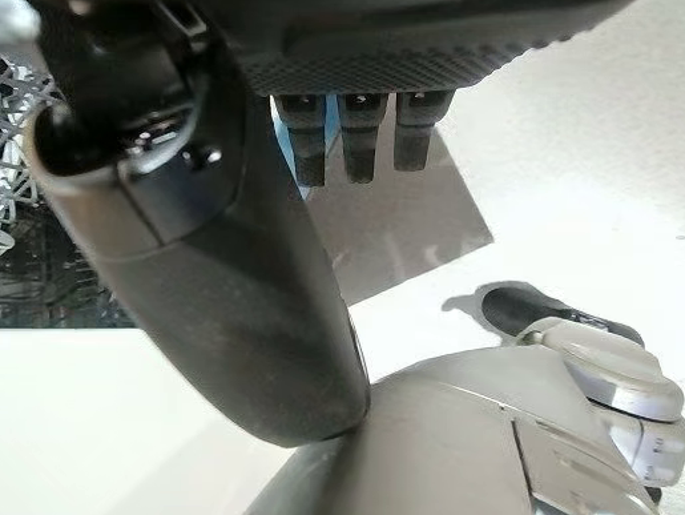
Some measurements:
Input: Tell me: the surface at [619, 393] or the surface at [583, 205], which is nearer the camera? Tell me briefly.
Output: Closer: the surface at [619, 393]
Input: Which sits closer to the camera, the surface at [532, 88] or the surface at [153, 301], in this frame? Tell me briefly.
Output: The surface at [153, 301], I think.
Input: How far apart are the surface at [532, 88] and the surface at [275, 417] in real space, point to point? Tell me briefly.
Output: Approximately 69.3cm.
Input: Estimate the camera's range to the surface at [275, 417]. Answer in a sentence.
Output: The surface at [275, 417] sits about 8.3cm away.
